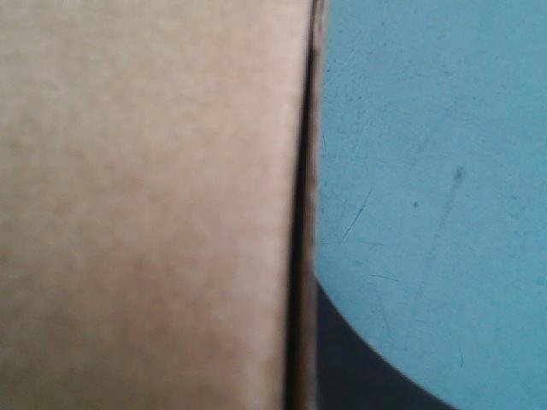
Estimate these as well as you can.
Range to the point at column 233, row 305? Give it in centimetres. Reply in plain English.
7.4 centimetres or so.
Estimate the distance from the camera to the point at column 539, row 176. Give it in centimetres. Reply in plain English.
Somewhere near 28.6 centimetres.
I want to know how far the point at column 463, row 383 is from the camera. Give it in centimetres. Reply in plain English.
Roughly 26.3 centimetres from the viewpoint.
